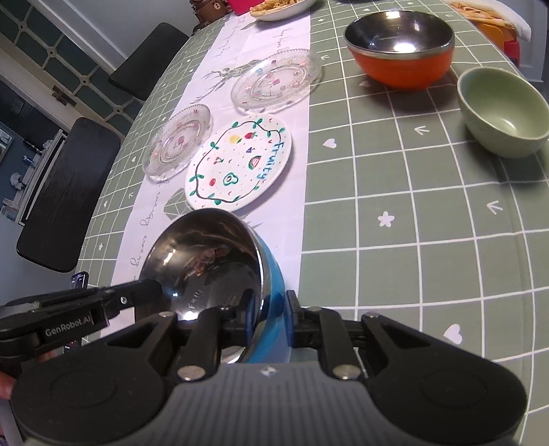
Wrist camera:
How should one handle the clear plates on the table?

Gently, with a light grip

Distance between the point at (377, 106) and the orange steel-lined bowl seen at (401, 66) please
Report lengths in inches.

2.6

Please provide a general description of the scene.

A table with a green checked covering and a pale strip along it holds several bowls and plates, including a white plate with colourful spots. A black gripper in the foreground is at the rim of a blue bowl with a shiny interior. Dark chairs are visible beside the table on the left.

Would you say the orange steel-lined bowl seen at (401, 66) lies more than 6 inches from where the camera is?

yes

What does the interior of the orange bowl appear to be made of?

Shiny metal, likely stainless steel

